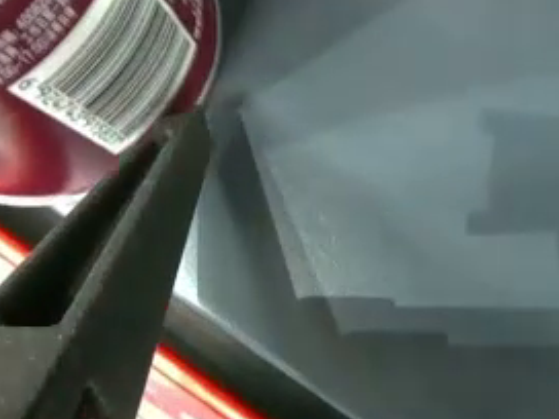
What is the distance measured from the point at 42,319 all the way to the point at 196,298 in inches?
1.92

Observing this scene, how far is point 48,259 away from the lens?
0.10 meters

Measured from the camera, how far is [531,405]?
12.0cm

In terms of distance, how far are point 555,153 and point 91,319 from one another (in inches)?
3.43

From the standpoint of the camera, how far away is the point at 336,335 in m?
0.13

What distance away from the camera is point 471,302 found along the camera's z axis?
0.12 m

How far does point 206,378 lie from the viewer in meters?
0.14

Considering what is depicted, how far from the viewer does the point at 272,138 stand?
13.6 cm

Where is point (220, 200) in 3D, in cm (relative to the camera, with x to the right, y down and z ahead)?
(-1.1, -0.2, 13.9)

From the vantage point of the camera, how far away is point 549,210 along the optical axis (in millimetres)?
122

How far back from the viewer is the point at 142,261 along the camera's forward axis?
4.05 inches

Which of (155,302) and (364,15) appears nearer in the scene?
(155,302)

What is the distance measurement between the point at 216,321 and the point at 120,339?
42 mm

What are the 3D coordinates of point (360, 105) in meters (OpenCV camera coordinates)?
(0.016, -0.021, 0.132)

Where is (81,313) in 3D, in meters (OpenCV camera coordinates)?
(-0.023, 0.012, 0.086)

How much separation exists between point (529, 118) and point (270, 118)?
2.04 inches

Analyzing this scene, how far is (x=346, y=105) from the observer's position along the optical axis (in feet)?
0.44

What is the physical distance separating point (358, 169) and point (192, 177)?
0.03m

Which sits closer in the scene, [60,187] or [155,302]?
[155,302]

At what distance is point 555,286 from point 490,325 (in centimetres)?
1.4
